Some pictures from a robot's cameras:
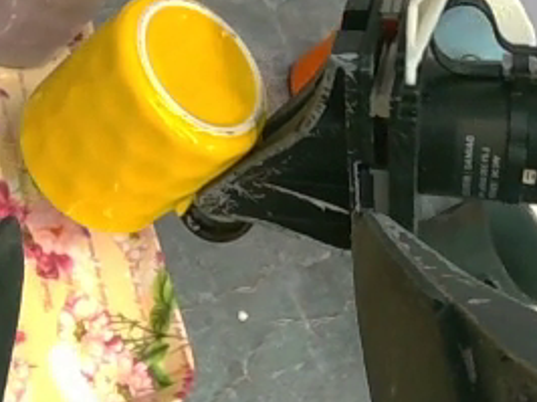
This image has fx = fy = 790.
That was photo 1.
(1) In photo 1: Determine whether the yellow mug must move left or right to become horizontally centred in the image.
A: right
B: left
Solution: A: right
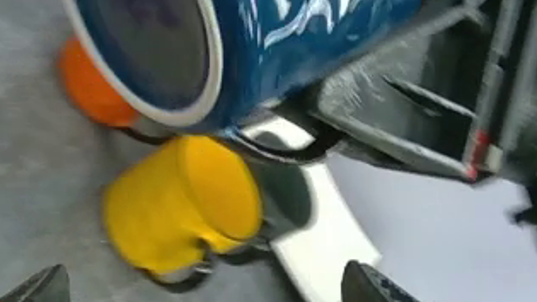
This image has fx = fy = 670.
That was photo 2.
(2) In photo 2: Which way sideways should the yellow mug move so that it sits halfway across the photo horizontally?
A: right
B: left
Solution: A: right
